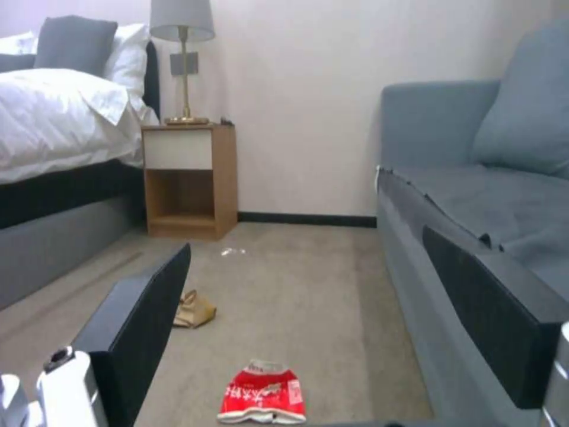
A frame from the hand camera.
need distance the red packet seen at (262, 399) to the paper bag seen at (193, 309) Somewhere around 13.7 in.
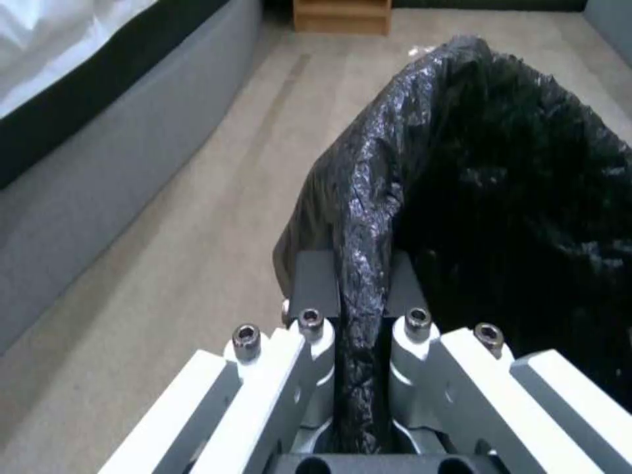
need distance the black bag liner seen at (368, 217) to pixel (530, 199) Somewhere around 5.1 in.
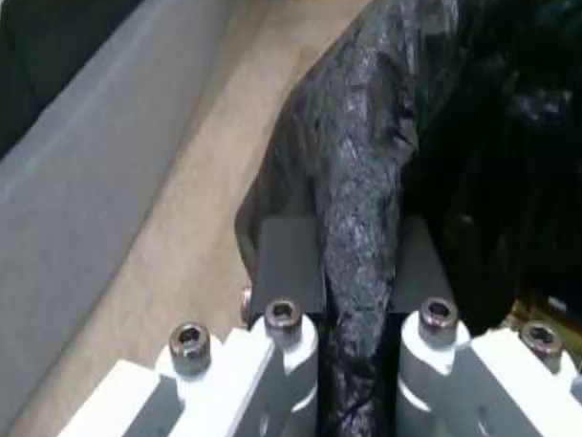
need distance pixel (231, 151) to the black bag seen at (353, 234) Somewhere around 26.6 in.
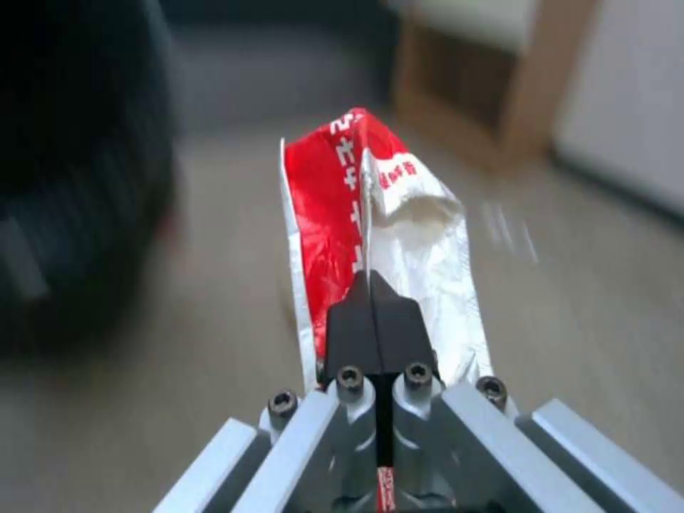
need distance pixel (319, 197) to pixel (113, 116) Somewhere around 6.9 in.
